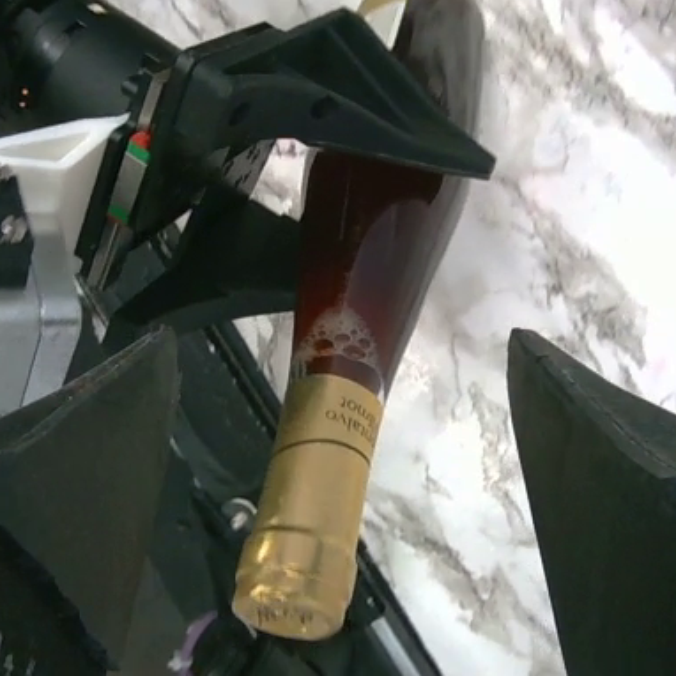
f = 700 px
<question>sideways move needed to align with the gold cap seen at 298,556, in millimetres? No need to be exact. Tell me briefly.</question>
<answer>Estimate: 11 millimetres to the left.</answer>
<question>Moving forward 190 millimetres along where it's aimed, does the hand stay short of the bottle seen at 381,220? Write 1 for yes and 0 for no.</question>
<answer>0</answer>
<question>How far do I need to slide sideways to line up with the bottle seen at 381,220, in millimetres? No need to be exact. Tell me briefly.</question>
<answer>11 millimetres to the right, more or less.</answer>
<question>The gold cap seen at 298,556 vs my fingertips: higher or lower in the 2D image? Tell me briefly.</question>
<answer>In the 2D image, the gold cap seen at 298,556 appears lower than the fingertips.</answer>
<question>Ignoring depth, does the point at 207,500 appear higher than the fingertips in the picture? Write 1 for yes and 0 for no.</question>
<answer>0.</answer>
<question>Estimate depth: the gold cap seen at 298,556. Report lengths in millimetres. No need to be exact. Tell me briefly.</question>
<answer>167 millimetres, roughly.</answer>
